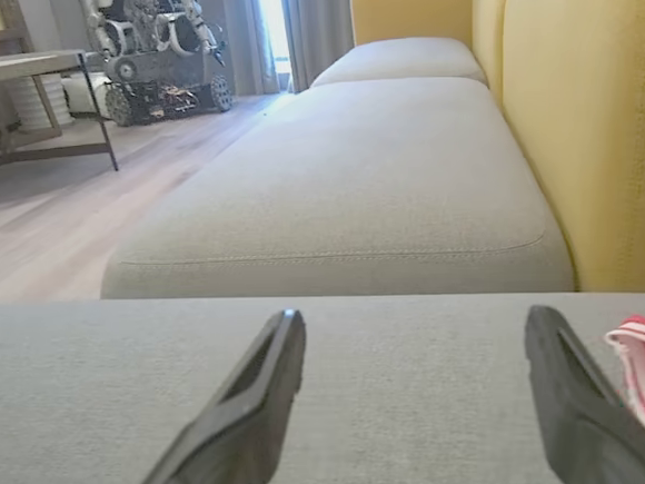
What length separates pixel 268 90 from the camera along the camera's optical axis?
3868 mm

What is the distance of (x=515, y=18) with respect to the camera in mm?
1190

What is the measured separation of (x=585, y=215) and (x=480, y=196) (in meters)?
0.137

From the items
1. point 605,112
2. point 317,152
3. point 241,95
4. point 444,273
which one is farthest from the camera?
point 241,95

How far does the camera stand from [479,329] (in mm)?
356

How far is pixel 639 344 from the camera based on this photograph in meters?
0.230

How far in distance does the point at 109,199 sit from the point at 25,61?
0.669 meters

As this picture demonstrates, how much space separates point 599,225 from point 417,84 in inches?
37.42

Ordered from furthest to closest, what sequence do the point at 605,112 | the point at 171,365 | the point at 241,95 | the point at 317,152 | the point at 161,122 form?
the point at 241,95 → the point at 161,122 → the point at 317,152 → the point at 605,112 → the point at 171,365

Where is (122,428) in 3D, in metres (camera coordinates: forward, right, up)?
(0.314, -0.109, -0.103)

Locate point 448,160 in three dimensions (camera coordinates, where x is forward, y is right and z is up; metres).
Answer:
(0.783, 0.182, 0.118)

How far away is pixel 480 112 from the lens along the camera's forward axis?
1093 mm

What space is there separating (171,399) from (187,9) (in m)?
3.442

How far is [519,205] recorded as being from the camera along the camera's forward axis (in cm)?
64.5

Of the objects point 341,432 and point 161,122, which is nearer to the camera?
point 341,432

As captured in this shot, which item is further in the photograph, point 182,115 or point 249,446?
point 182,115

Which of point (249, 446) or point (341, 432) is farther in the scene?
point (341, 432)

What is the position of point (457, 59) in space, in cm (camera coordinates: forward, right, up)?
(191.0, 47.2, 63.7)

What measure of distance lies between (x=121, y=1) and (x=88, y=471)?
3804 mm

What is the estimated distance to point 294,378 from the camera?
0.097 m

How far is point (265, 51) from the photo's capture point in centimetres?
379.5

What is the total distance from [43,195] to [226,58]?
178.0 cm

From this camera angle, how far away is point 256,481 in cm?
8.3
